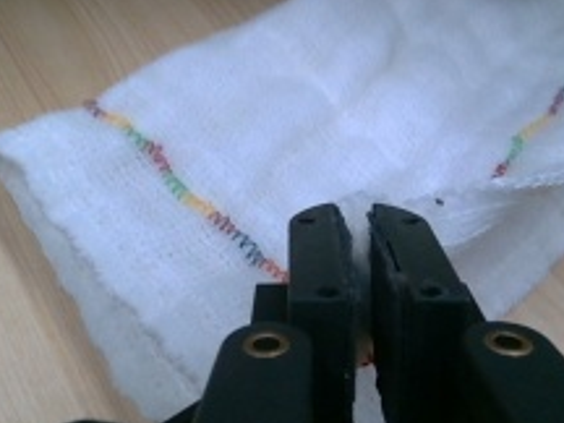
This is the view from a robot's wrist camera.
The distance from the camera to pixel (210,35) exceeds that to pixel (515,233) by 4 cm.
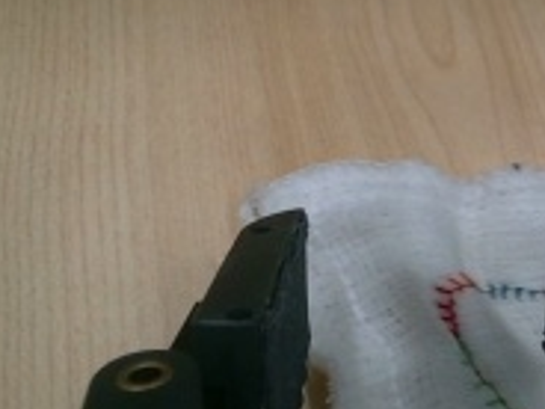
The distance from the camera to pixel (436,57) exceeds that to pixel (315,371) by 3 cm.
